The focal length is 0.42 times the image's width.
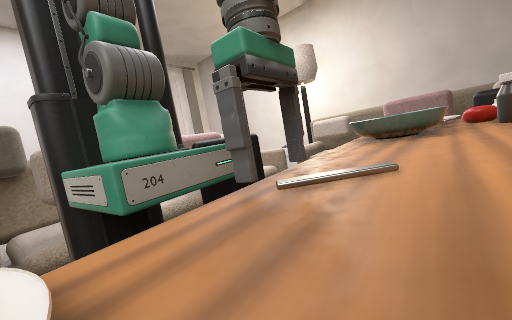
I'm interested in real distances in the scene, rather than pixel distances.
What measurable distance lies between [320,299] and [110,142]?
0.442 metres

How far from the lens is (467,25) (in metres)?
2.315

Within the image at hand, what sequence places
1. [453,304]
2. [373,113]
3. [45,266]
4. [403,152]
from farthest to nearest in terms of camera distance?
[373,113] > [45,266] > [403,152] > [453,304]

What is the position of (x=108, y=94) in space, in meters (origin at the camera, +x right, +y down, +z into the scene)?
(-0.266, -0.118, 0.406)

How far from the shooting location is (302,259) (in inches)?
4.16

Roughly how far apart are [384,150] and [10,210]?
1.889 meters

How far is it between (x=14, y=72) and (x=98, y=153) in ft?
11.089

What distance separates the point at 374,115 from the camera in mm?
2520

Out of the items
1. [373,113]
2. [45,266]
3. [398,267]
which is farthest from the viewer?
[373,113]

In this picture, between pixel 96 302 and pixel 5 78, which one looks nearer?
pixel 96 302

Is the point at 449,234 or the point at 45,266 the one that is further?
the point at 45,266

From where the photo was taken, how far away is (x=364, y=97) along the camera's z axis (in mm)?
3002

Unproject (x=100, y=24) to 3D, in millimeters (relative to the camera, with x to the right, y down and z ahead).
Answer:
(-288, -251, 417)

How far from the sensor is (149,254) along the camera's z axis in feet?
0.462

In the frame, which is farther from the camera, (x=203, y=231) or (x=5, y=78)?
(x=5, y=78)

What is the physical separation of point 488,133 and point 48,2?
921mm

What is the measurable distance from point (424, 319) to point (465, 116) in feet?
2.357

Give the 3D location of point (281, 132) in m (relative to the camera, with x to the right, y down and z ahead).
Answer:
(0.438, -0.472, 3.862)

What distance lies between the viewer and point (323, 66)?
3.246 m

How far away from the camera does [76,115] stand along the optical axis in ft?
1.744

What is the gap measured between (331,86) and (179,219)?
3.424 m

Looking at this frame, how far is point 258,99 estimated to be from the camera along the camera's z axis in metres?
4.022

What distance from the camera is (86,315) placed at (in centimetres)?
9.3
